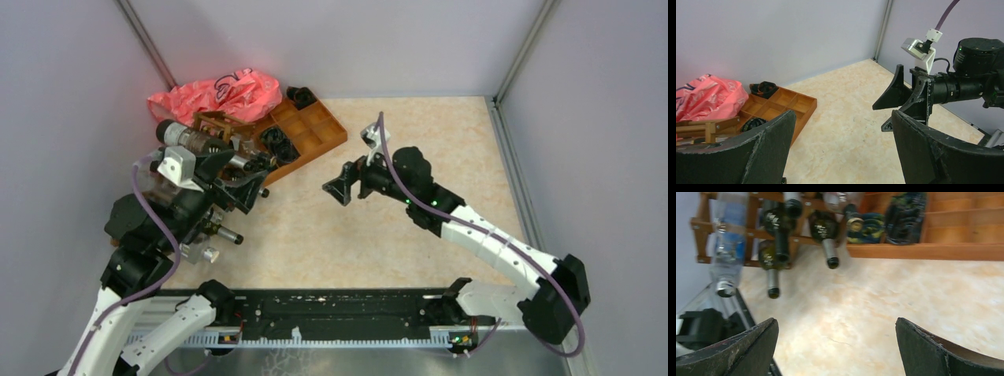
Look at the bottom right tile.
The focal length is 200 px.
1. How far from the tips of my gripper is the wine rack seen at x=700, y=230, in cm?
42.9 centimeters
